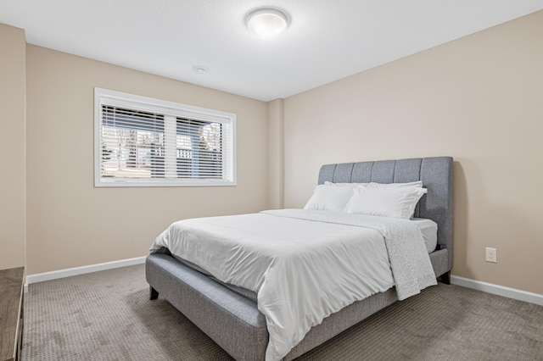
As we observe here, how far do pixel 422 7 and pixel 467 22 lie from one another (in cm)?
56

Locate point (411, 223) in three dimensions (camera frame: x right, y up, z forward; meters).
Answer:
(1.17, -0.36, 2.33)

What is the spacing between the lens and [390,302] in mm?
1977

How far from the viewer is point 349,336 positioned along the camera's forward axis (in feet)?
5.94

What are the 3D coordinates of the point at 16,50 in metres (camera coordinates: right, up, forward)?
(-2.30, 1.17, 2.53)

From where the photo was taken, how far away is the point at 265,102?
4.90 meters

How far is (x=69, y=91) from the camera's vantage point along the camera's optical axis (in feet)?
10.0

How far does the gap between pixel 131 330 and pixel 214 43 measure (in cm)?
260

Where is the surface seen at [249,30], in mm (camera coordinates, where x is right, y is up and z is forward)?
(-199, 1374, 2574)

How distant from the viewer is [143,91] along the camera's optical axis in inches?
140

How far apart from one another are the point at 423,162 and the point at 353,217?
1023 mm

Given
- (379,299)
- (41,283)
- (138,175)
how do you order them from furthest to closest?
(138,175), (41,283), (379,299)

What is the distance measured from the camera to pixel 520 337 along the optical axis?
1.80 meters

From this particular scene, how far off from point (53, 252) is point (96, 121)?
148cm

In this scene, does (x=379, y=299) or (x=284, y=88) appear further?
(x=284, y=88)

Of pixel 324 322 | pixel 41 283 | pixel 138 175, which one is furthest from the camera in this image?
pixel 138 175

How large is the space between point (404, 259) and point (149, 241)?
296 centimetres

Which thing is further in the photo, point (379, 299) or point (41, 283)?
point (41, 283)

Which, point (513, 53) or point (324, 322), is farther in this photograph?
point (513, 53)

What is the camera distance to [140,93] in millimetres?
3523

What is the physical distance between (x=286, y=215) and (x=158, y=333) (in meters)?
1.46

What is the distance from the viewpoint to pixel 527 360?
1572 mm

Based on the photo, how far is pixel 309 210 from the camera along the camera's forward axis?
3232mm
